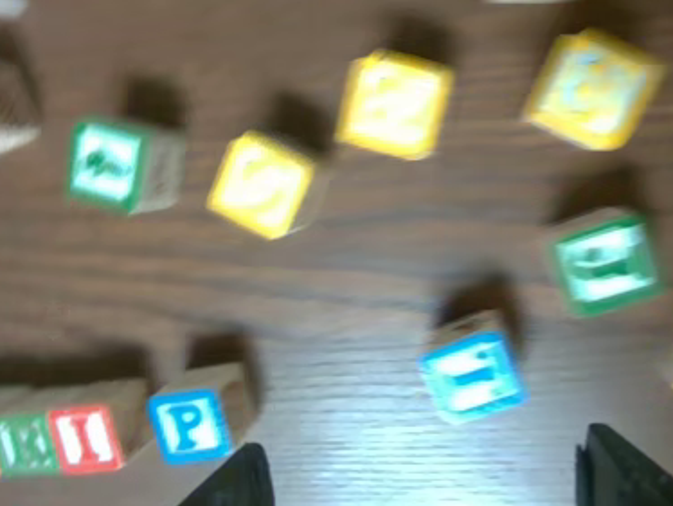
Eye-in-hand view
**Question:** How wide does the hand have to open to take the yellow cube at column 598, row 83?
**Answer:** 3.5 cm

